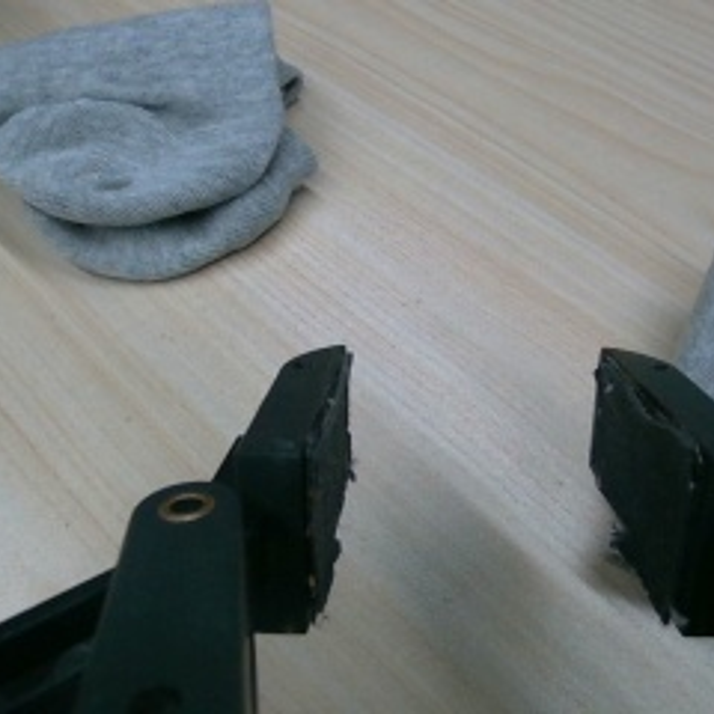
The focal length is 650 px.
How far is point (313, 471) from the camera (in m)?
0.072
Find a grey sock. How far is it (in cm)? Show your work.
Position in the image: (156, 251)
Edges: (65, 254), (302, 183)
Size in pixels = √((302 - 65)² + (254 - 183)²) = 247 px
Real size ≈ 6.0 cm
Distance = focal length · real size / size in pixels = 650 · 6.0 / 247 = 15.8 cm
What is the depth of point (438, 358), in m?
0.151
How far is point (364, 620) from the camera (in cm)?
11.9
